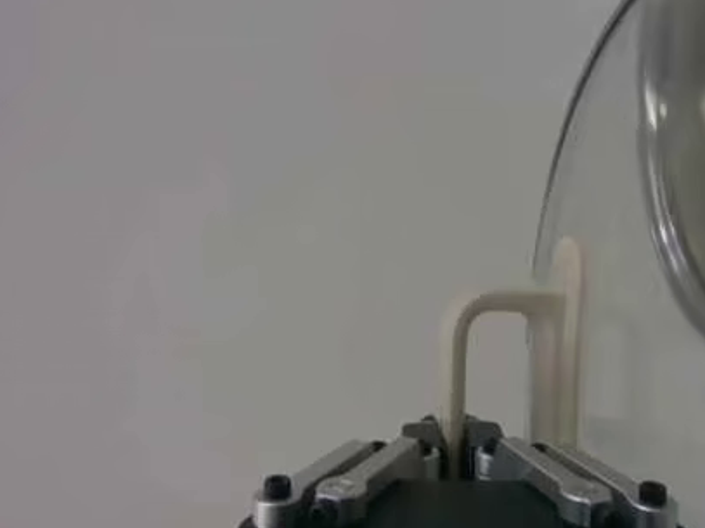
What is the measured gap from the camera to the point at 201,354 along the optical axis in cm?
58.1

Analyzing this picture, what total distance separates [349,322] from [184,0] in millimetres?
334

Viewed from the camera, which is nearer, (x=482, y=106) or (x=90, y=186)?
(x=482, y=106)

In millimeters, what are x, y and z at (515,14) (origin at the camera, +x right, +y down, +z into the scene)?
(151, -230, 517)

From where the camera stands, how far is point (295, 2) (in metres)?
0.554

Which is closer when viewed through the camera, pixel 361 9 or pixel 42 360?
pixel 361 9

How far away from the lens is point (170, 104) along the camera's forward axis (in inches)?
22.24

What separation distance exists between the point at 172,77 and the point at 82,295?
8.92 inches

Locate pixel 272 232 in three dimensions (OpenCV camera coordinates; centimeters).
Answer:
(-7.4, -2.9, 56.6)

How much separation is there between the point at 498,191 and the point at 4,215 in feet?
1.559

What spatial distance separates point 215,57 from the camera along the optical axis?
56.2 cm

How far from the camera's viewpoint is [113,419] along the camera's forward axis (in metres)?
0.594

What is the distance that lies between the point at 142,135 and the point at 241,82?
0.346 ft

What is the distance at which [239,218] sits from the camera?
1.874 ft

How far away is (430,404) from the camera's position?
535mm

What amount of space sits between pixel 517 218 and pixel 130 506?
480mm

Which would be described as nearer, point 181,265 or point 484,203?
point 484,203

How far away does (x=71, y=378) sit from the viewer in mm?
596

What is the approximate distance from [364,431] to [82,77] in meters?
0.426

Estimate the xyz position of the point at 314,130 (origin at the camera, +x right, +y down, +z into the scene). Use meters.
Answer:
(-0.034, -0.126, 0.556)

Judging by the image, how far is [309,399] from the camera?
0.562m
